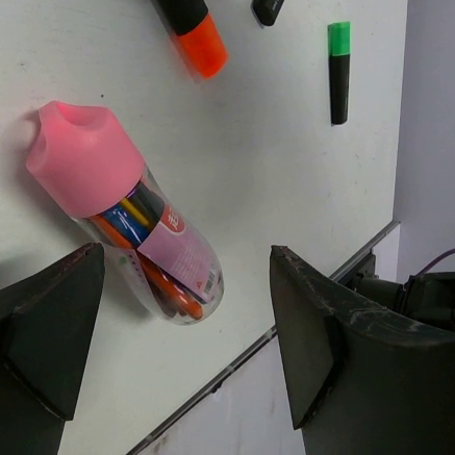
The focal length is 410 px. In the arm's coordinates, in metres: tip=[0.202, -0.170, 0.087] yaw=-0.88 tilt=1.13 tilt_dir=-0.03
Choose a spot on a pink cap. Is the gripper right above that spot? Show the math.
Pink cap: pixel (83, 157)
Going straight down, the gripper lands at: (86, 236)
Offset right in the image ≈ -0.013 m
Offset up in the image ≈ 0.036 m
Image right, in the arm's axes = (cos(yaw), sin(yaw)) = (cos(-0.88), sin(-0.88)) = (0.637, -0.771)
Image up, in the arm's axes = (-sin(yaw), cos(yaw)) = (0.771, 0.637)
Move = offset right × image right + offset up × image up = -0.013 × (0.637, -0.771) + 0.036 × (0.771, 0.637) = (0.019, 0.033) m
Target = tip + move = (0.202, -0.170) + (0.019, 0.033) = (0.221, -0.137) m
Length of the move = √(0.019² + 0.033²) = 0.038 m
Lined up (within 0.02 m)? 0.038 ≥ 0.02, so no
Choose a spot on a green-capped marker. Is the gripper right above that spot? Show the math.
Green-capped marker: pixel (337, 30)
Going straight down, the gripper lands at: (86, 236)
Offset right in the image ≈ 0.320 m
Offset up in the image ≈ 0.162 m
Image right, in the arm's axes = (cos(yaw), sin(yaw)) = (cos(-0.88), sin(-0.88)) = (0.637, -0.771)
Image up, in the arm's axes = (-sin(yaw), cos(yaw)) = (0.771, 0.637)
Move = offset right × image right + offset up × image up = 0.320 × (0.637, -0.771) + 0.162 × (0.771, 0.637) = (0.329, -0.144) m
Target = tip + move = (0.202, -0.170) + (0.329, -0.144) = (0.531, -0.314) m
Length of the move = √(0.329² + (-0.144)²) = 0.359 m
Lined up (within 0.02 m)? 0.359 ≥ 0.02, so no
